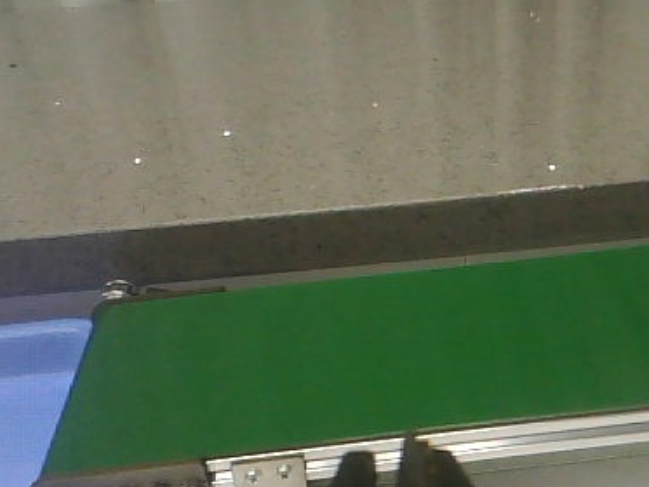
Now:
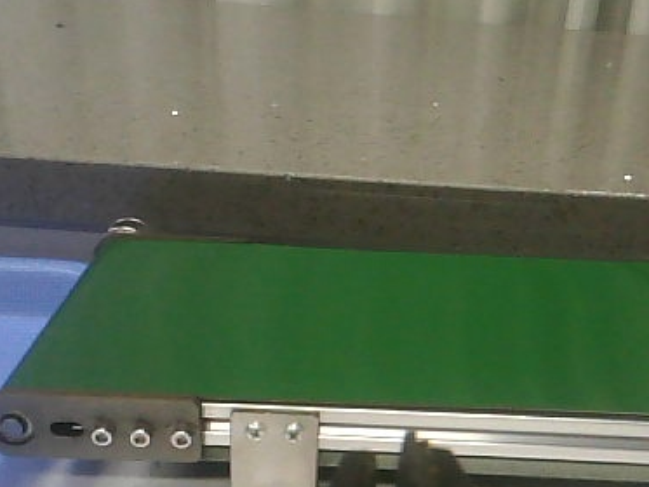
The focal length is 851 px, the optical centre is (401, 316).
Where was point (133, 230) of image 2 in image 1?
[121, 293]
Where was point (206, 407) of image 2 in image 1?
[210, 464]
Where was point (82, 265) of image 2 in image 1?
[83, 324]
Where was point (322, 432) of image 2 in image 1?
[309, 467]
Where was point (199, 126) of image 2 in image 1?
[162, 172]
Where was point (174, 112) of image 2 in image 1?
[138, 159]
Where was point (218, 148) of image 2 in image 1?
[183, 198]
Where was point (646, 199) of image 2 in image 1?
[568, 189]
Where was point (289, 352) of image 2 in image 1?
[271, 399]
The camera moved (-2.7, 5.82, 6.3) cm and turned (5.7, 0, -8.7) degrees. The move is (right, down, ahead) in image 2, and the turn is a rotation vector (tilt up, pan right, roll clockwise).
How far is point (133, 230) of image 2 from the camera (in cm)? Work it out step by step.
Same point in image 1: (121, 293)
Lens distortion: small
With the camera's turn undone = (121, 293) rotated by (-5.7, 0, 8.7) degrees = (121, 335)
Disparity in y = 335 - 230 = 105 px
Pixels from centre = 335 - 316 = 19 px
Depth = (focal length * move down - pixels from centre * move ahead) / disparity = (851 * 5.82 - 19 * 6.3) / 105 = (4952.82 - 119.7) / 105 = 4833.12 / 105 = 46.0 cm
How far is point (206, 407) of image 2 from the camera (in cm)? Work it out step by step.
Same point in image 1: (210, 464)
Lens distortion: small
With the camera's turn undone = (210, 464) rotated by (-5.7, 0, 8.7) degrees = (179, 521)
Disparity in y = 521 - 407 = 114 px
Pixels from centre = 521 - 316 = 205 px
Depth = (focal length * move down - pixels from centre * move ahead) / disparity = (851 * 5.82 - 205 * 6.3) / 114 = (4952.82 - 1291.5) / 114 = 3661.32 / 114 = 32.1 cm
